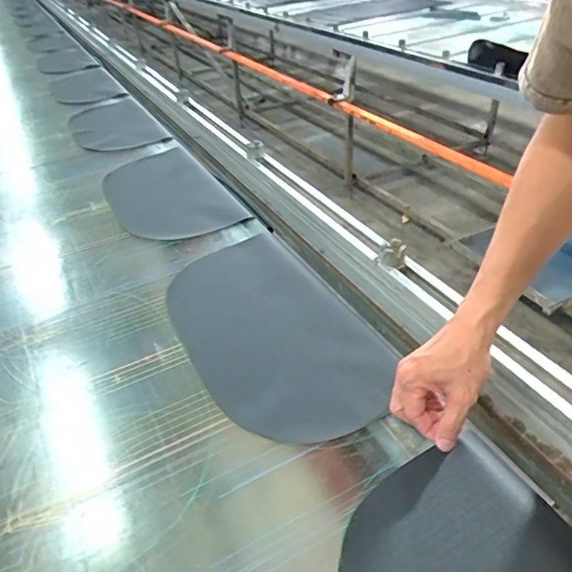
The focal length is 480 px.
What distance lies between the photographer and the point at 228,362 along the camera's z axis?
64.2 cm

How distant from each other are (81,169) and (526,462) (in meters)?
1.096

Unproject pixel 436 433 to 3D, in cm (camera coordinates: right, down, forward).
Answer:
(15.5, 15.1, 49.7)

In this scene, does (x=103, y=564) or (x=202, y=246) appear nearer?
(x=103, y=564)

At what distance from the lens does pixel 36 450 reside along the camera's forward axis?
54.2cm

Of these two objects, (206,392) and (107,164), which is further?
(107,164)

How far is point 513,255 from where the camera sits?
0.463 metres

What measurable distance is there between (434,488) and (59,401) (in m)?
0.445

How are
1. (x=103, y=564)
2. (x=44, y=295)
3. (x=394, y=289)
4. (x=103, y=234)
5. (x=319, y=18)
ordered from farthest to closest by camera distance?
(x=319, y=18)
(x=103, y=234)
(x=44, y=295)
(x=394, y=289)
(x=103, y=564)

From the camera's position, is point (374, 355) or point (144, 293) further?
point (144, 293)

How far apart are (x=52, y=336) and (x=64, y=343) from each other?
0.112 ft

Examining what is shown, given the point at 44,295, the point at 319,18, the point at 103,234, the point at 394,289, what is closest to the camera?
the point at 394,289

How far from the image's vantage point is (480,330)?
0.476m

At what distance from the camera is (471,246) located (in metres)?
1.924

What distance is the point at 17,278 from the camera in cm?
82.9

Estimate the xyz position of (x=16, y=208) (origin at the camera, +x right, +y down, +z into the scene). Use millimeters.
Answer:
(-620, -177, 1110)

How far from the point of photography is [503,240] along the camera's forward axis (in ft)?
1.540

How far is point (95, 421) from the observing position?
1.863 ft

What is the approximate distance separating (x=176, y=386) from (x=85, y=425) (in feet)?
0.368

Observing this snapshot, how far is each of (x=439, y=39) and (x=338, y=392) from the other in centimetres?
195.2

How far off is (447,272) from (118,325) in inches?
65.23

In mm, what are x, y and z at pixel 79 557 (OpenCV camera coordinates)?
(-192, 252, 449)

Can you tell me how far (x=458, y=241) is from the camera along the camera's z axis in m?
1.958
